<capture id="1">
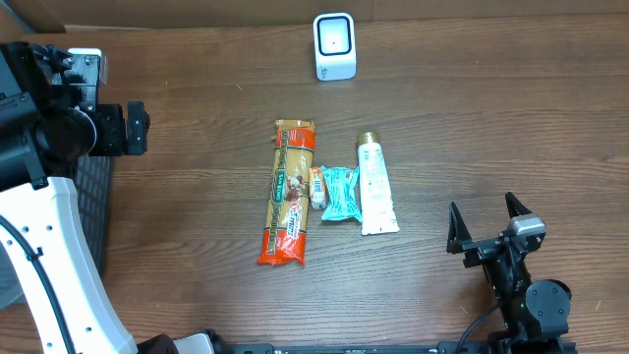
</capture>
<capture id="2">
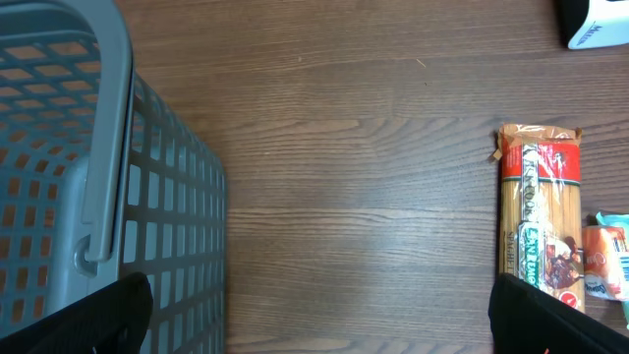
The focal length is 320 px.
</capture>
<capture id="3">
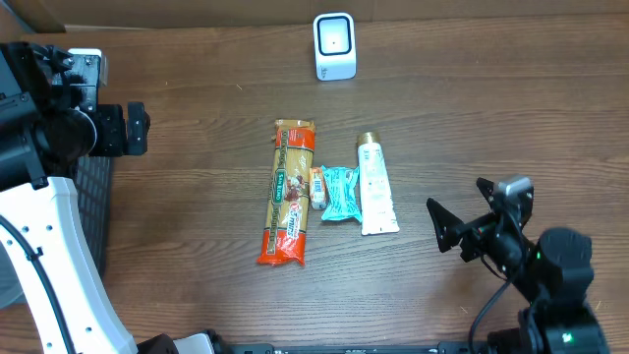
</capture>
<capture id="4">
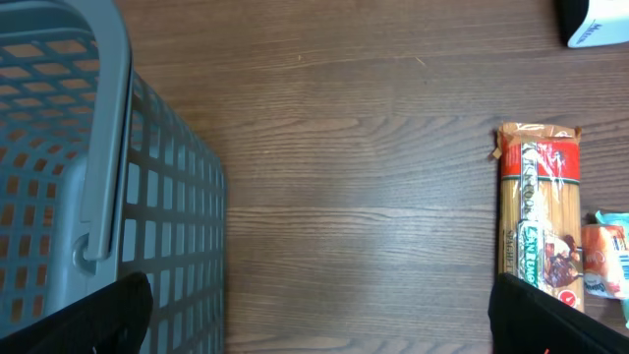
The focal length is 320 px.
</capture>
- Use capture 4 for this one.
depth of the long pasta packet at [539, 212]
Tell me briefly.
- The camera is 364 millimetres from the long pasta packet at [539, 212].
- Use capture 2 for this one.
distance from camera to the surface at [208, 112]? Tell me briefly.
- Roughly 475 millimetres.
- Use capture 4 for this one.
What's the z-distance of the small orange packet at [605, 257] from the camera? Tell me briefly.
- Close to 334 millimetres.
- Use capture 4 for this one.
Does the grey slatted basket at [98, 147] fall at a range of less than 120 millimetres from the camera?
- No
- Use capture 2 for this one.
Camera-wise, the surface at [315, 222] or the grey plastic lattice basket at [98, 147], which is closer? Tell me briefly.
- Closer: the grey plastic lattice basket at [98, 147]
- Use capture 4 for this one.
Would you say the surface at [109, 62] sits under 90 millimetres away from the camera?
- No
